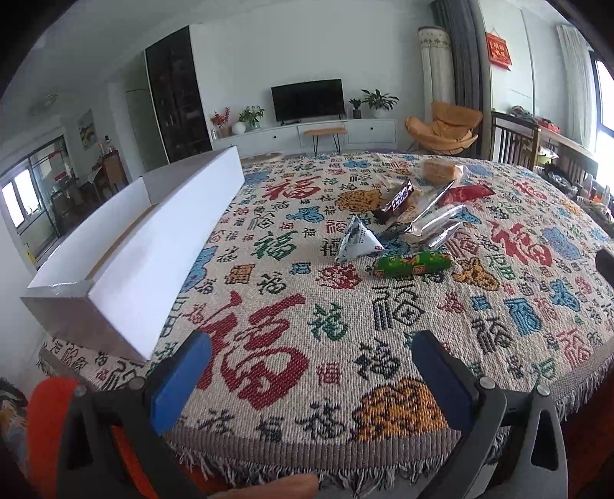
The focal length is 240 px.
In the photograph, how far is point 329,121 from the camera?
8.031ft

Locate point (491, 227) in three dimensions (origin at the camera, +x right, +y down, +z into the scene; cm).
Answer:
(29.5, -6.0, 30.0)

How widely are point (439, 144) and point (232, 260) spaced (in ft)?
6.644

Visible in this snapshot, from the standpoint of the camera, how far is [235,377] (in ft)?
0.580

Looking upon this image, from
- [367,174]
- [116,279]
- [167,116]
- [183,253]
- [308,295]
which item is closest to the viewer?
[116,279]

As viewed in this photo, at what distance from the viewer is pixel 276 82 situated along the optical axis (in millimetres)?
2303

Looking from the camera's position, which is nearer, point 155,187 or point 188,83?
point 155,187

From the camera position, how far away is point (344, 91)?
2.321m

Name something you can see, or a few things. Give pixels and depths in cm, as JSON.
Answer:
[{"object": "empty white box", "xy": [154, 245], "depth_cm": 22.2}]

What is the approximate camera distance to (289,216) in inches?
15.11

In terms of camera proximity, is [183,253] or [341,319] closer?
[341,319]

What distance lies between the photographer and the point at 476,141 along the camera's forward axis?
1.878m

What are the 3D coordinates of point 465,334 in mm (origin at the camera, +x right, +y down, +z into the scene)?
(142, 65, 176)

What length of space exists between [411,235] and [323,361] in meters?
0.213

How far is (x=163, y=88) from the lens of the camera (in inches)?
84.45

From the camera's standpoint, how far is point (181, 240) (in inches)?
11.06

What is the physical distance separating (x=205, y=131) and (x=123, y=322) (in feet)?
10.886

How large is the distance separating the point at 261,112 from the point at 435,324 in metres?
3.188
